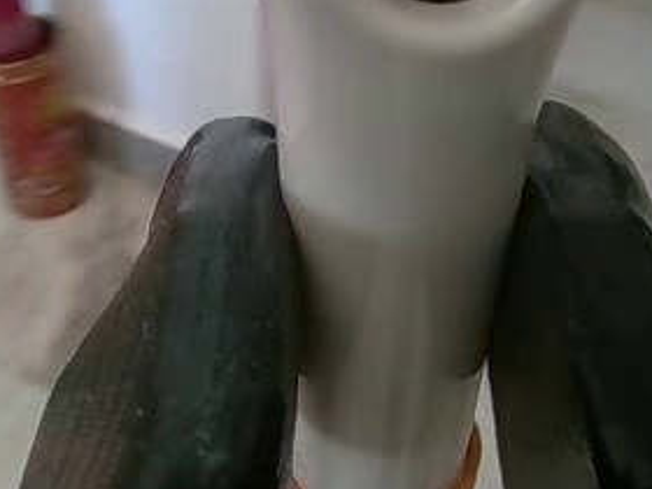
In this picture, how far from the camera is pixel (480, 112)? Answer in a sentence.

Its depth is about 68 mm.

In this picture, how far from the camera is pixel (10, 112)? Answer in a sentence.

Its depth is about 1023 mm.

In this picture, how far from the camera is pixel (320, 313)? Answer in a sentence.

Its depth is about 85 mm.

